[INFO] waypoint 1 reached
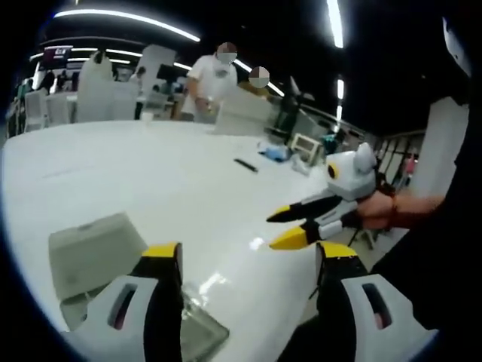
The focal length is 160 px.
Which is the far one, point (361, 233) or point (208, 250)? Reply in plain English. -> Looks like point (361, 233).
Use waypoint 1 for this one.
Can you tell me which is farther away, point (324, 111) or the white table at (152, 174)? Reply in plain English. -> Farther: point (324, 111)
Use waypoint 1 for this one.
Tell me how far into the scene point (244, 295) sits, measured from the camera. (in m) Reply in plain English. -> Looks like 0.187 m.
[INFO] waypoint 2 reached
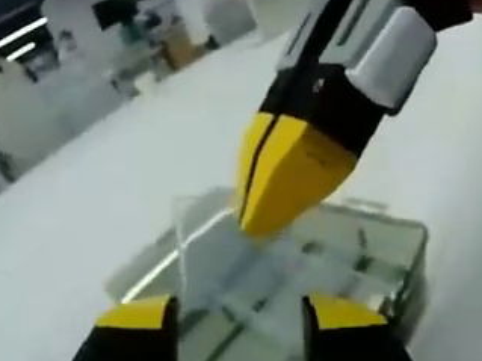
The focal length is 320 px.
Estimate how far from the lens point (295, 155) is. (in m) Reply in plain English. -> The depth is 0.102 m.
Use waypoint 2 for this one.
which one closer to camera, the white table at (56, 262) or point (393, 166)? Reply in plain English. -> The closer one is point (393, 166).
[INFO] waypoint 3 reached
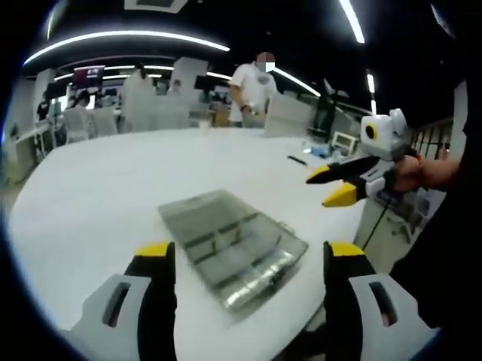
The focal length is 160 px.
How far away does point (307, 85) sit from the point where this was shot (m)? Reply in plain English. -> 4.109 m, roughly.
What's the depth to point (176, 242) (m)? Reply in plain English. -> Depth: 0.246 m.
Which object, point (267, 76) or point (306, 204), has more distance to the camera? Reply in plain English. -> Point (267, 76) is the farther one.
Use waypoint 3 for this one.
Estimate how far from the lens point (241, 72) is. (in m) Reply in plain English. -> Point (241, 72) sits about 1.307 m away.
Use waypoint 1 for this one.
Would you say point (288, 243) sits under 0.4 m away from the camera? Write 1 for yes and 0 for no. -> 1
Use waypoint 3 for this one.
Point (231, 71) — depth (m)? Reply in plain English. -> It's roughly 4.054 m from the lens.
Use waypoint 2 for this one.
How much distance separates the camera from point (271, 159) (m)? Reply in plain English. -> It's about 0.109 m away.
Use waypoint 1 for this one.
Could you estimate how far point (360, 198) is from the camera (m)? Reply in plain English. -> It's roughly 0.195 m from the lens.
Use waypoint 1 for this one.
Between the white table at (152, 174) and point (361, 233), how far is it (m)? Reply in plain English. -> I'd say 2.651 m.
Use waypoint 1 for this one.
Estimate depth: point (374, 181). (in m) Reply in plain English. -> The depth is 0.185 m.
